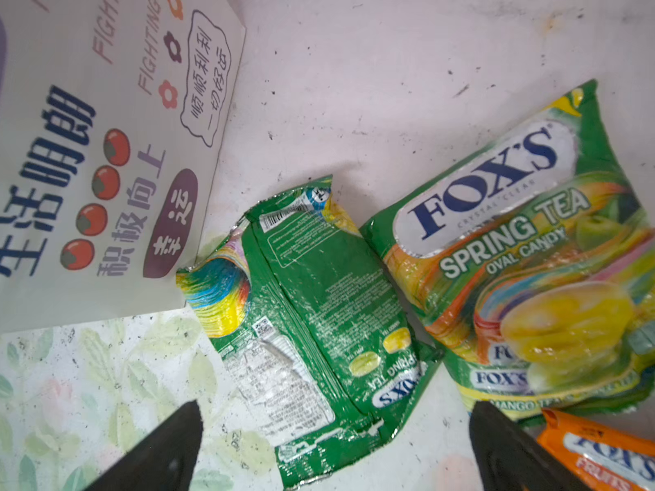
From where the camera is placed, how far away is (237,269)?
17.0 centimetres

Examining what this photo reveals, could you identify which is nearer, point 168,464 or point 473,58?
point 168,464

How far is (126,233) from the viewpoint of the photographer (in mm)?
159

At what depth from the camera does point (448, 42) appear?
0.18 metres

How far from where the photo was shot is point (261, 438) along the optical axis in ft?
0.64

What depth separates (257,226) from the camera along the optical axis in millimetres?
172

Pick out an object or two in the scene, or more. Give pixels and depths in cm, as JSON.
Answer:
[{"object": "Spring Tea packet", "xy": [525, 263], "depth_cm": 12.7}, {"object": "green packet", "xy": [311, 318], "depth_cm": 15.7}, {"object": "orange packet", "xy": [613, 461], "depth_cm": 12.1}]

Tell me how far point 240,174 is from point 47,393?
0.26 m

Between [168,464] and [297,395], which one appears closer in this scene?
[168,464]

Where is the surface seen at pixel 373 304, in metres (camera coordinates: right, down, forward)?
(0.026, 0.031, 0.153)

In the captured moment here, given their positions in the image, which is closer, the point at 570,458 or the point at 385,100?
the point at 570,458

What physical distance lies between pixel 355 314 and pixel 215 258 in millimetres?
97

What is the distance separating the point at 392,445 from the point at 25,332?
0.34 m

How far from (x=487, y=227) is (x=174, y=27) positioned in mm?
189

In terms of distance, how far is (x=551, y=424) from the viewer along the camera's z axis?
12.8 centimetres

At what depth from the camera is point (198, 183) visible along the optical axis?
7.95 inches

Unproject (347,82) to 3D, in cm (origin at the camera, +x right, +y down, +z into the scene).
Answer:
(1.4, -10.5, 19.4)

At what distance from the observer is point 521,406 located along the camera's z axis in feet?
0.43
